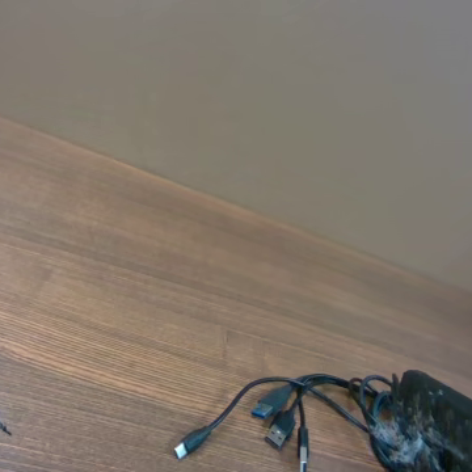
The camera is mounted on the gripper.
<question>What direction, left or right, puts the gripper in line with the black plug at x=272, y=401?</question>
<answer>right</answer>
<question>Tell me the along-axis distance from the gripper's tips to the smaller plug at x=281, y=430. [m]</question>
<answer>0.14</answer>
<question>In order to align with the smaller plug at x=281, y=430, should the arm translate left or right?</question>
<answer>right</answer>
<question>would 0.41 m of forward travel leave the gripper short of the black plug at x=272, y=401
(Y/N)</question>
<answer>N.</answer>
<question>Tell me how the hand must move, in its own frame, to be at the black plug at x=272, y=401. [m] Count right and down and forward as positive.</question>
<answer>0.06, 0.18, 0.17</answer>
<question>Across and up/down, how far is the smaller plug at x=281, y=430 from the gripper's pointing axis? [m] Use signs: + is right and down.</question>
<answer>0.06, 0.19</answer>
